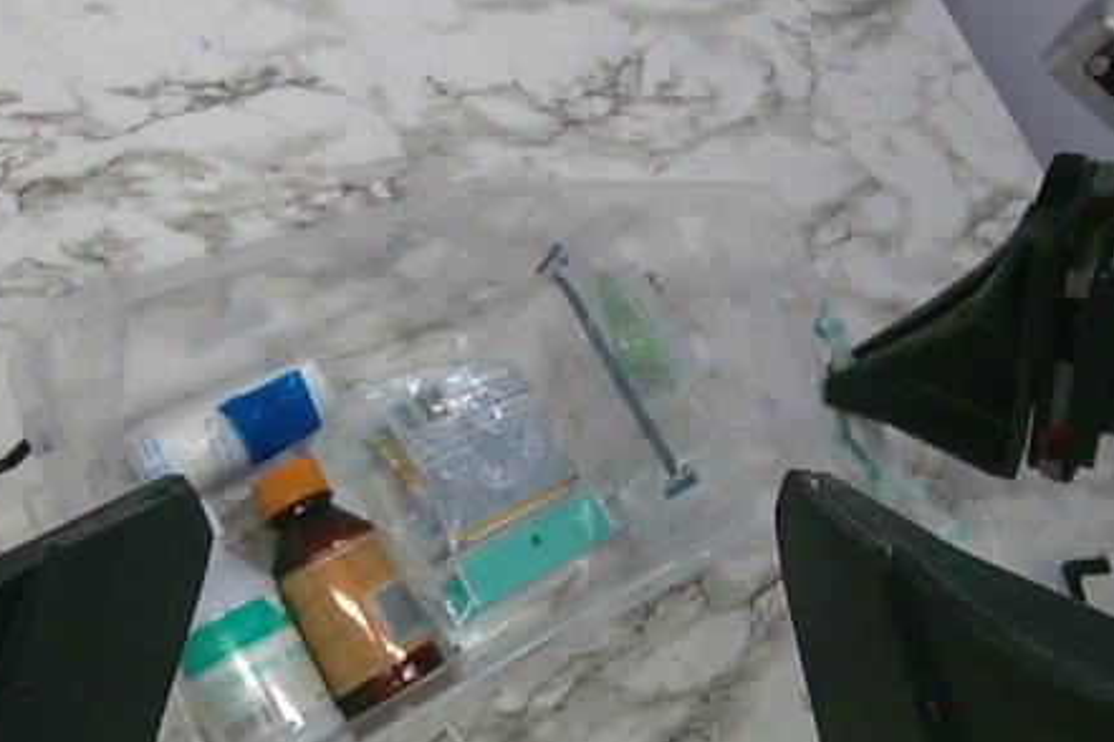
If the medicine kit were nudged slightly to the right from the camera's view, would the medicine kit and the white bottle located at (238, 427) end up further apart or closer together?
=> further apart
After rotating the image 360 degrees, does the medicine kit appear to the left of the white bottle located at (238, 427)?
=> no
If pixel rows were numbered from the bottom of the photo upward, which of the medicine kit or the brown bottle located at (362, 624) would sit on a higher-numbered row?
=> the medicine kit
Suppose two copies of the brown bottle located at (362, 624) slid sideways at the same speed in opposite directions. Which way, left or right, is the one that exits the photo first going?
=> left
